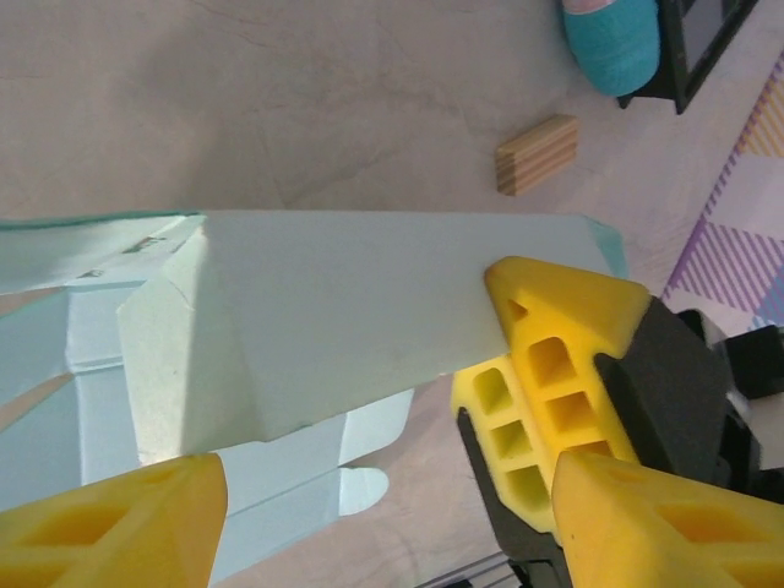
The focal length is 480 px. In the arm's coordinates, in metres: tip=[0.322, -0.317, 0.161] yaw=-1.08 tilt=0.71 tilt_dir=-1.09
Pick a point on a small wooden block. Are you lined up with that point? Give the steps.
Small wooden block: at (532, 158)
Where the gripper would land if lowered vertically: (156, 267)
Offset right in the image ≈ 0.210 m
Offset up in the image ≈ 0.018 m
Image right, in the arm's axes = (cos(yaw), sin(yaw)) = (cos(-1.08), sin(-1.08)) = (0.471, -0.882)
Image up, in the arm's axes = (-sin(yaw), cos(yaw)) = (0.882, 0.471)
Move = offset right × image right + offset up × image up = 0.210 × (0.471, -0.882) + 0.018 × (0.882, 0.471) = (0.115, -0.177) m
Target = tip + move = (0.322, -0.317) + (0.115, -0.177) = (0.437, -0.494) m
Distance to move = √(0.115² + (-0.177)²) = 0.211 m
Lined up (within 0.02 m)? 0.211 ≥ 0.02, so no
